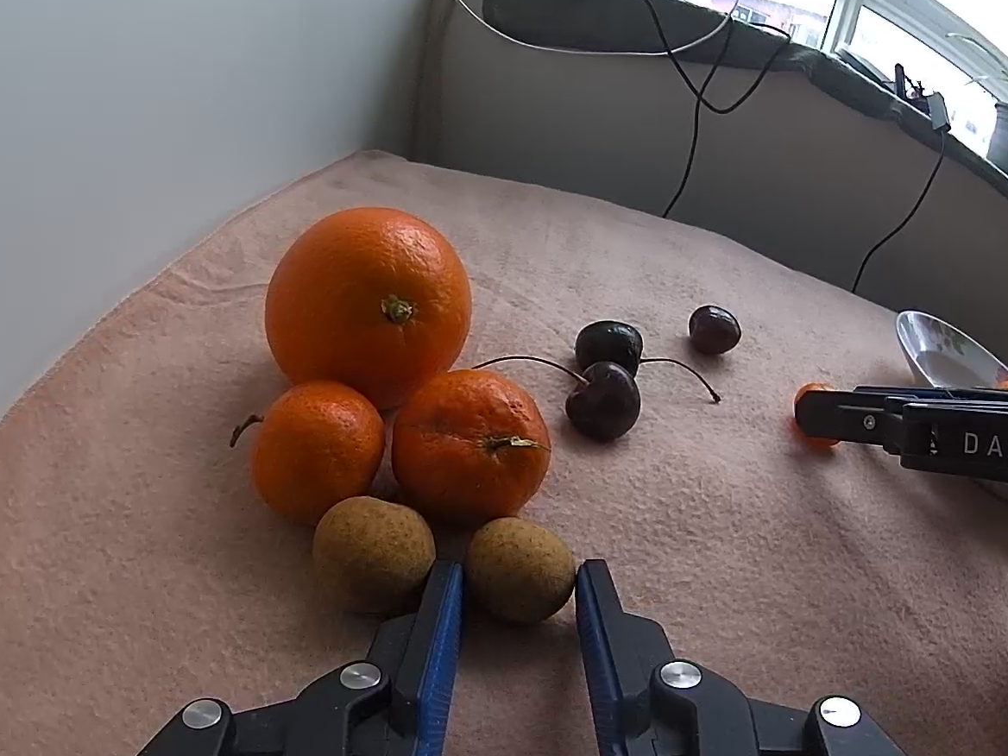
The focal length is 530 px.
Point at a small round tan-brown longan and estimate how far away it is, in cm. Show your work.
Position in the image: (519, 568)
Endpoints: (503, 620), (535, 524)
Size in the image = √((535 - 503)² + (620 - 524)²) = 101 px
Real size ≈ 2.3 cm
Distance = focal length × real size / size in the image = 530 × 2.3 / 101 = 12.1 cm
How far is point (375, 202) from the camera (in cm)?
29.1
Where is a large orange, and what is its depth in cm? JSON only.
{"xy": [369, 303], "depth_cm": 12.7}
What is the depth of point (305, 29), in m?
0.217
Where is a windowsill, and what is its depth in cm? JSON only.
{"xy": [528, 3], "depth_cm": 36.7}
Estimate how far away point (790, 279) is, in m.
0.340
